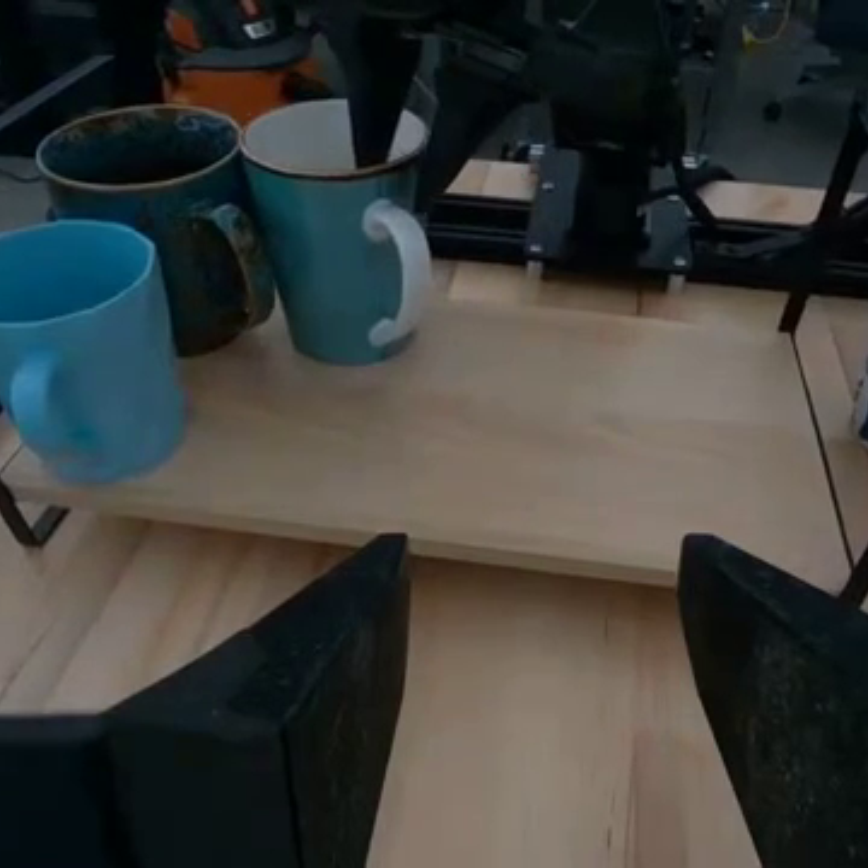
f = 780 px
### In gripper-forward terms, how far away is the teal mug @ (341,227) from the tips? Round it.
29 centimeters.

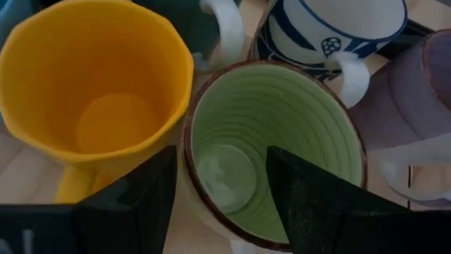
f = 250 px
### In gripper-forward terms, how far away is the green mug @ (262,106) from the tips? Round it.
5 centimeters.

